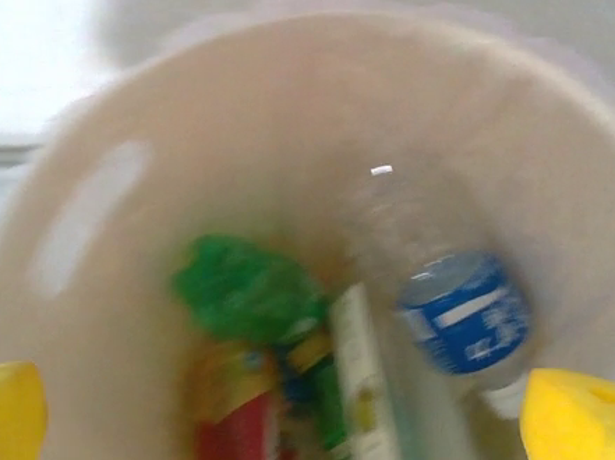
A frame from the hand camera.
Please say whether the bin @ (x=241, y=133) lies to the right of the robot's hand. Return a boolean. false
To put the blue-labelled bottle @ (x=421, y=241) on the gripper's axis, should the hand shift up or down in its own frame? down
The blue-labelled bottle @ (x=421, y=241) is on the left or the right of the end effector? right
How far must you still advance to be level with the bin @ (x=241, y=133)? 9.0 in
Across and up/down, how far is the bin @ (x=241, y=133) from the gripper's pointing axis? 1.0 in left; 1.3 in down
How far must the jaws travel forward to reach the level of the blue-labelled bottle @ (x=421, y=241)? 10.1 in
